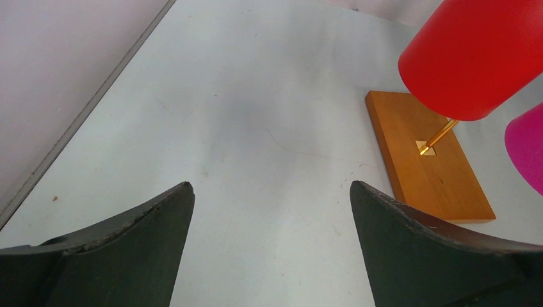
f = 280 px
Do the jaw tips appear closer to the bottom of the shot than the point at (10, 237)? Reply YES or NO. NO.
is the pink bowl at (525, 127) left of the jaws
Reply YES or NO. NO.
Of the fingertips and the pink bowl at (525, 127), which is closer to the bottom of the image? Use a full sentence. The fingertips are nearer the bottom of the image than the pink bowl at (525, 127).
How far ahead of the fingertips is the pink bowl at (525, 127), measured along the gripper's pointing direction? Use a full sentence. The axial distance from the jaws to the pink bowl at (525, 127) is 5.0 cm.
